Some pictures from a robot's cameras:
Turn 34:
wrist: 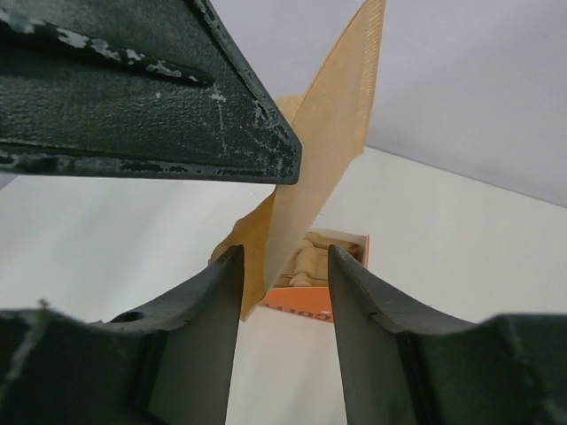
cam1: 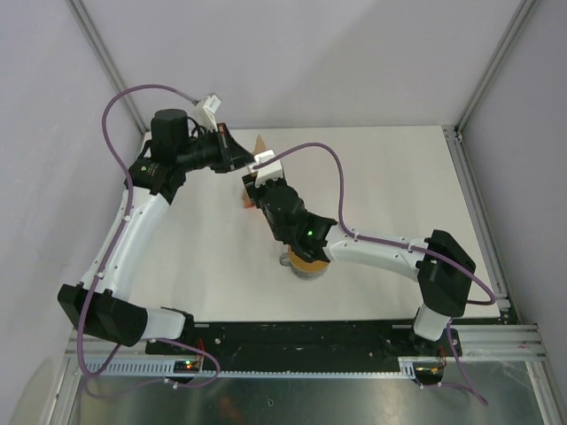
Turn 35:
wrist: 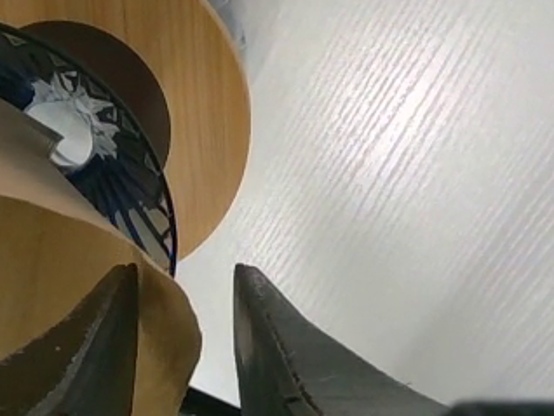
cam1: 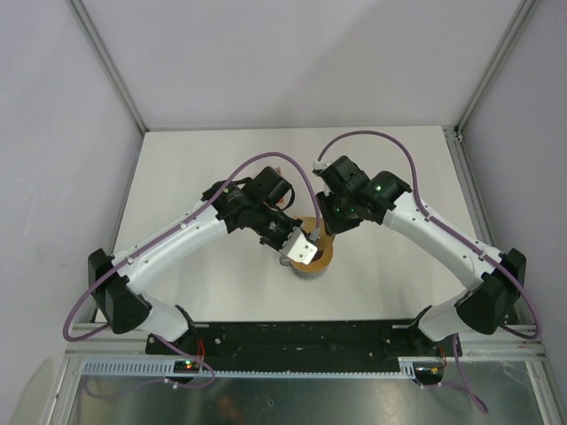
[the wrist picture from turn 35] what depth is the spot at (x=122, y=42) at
206 mm
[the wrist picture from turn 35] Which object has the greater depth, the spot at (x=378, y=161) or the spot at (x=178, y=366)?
the spot at (x=378, y=161)
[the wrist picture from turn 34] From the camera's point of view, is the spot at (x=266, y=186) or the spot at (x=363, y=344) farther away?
the spot at (x=266, y=186)
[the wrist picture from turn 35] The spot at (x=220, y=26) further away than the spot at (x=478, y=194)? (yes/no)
no
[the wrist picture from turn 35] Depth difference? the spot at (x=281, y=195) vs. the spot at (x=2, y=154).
203 mm
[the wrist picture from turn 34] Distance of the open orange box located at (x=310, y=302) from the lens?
355 mm
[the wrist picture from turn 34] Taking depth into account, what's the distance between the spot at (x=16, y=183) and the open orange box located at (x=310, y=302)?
472 mm
